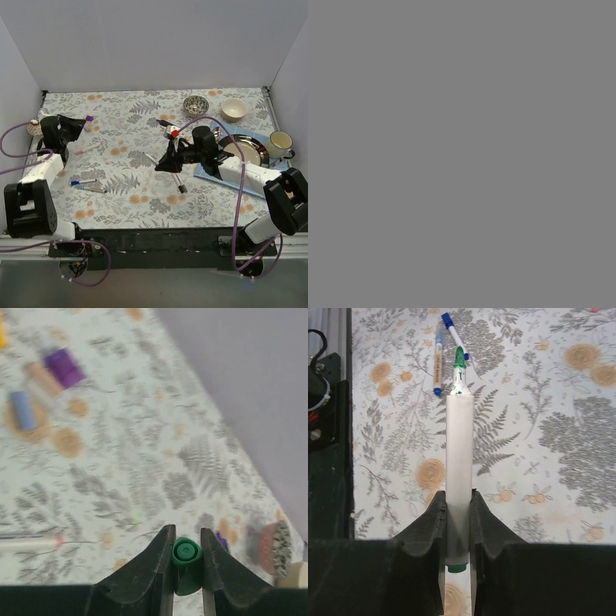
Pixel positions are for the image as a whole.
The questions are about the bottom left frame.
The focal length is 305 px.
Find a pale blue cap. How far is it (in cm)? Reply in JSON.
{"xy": [22, 409], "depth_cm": 24.3}
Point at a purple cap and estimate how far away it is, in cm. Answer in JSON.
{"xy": [63, 368], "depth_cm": 27.2}
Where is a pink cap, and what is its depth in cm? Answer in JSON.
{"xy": [42, 378], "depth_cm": 26.0}
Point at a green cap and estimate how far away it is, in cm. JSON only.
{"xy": [186, 557], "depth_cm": 11.7}
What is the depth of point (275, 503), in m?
0.754
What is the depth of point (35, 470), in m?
0.260
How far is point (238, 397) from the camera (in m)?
0.514
